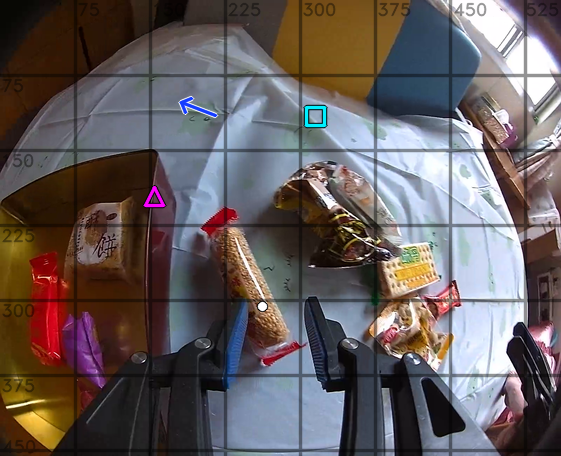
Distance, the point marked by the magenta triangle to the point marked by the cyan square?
22.5 centimetres
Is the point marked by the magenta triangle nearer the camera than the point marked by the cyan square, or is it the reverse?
The point marked by the magenta triangle
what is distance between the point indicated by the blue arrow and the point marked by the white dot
26.2 centimetres
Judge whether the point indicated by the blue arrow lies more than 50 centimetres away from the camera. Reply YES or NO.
NO
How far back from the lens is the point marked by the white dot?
13.4 centimetres
